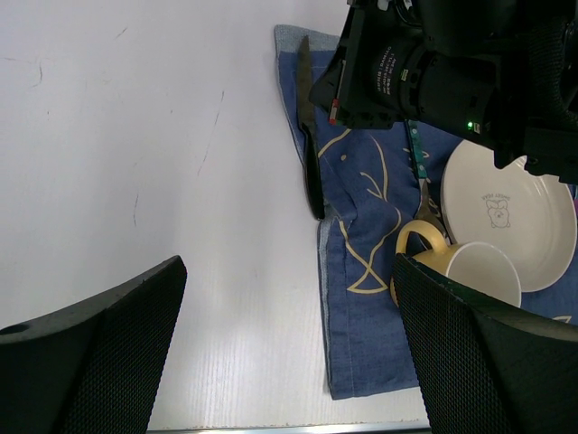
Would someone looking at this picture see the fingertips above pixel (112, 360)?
Yep

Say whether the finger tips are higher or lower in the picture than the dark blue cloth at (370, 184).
Lower

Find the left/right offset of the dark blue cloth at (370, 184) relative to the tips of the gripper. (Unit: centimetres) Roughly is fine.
8 centimetres to the right

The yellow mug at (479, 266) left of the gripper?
Nope

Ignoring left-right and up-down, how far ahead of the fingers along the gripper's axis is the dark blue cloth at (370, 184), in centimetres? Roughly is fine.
17 centimetres

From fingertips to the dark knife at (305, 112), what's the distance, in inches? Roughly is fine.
10 inches

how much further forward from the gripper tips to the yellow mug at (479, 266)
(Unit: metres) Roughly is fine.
0.09 metres

